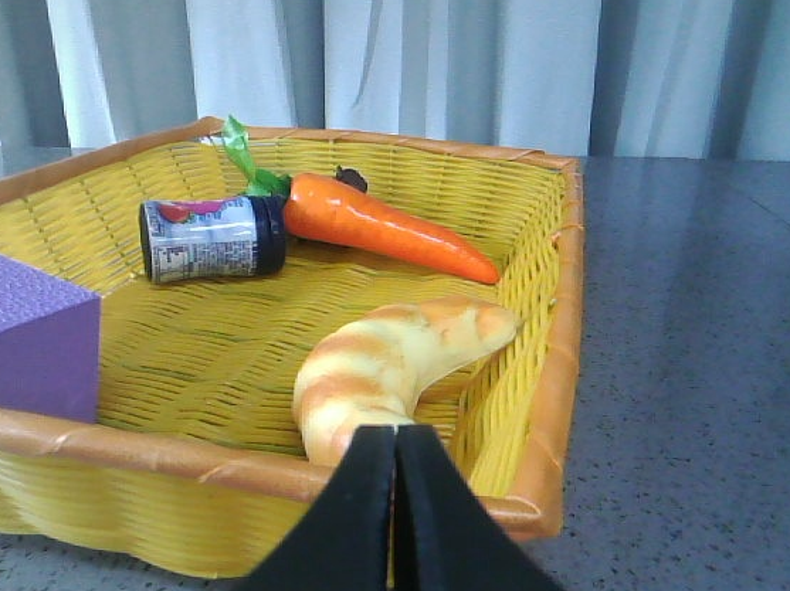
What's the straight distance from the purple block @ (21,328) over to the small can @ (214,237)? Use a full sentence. The estimated distance from the small can @ (214,237) to the purple block @ (21,328) is 0.17 metres.
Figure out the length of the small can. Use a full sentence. The object referred to as the small can is roughly 0.08 metres long.
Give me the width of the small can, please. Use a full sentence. The small can measures 0.04 metres across.
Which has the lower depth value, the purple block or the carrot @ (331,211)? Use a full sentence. In this photo, of the purple block and the carrot @ (331,211), the one closer to the camera is the purple block.
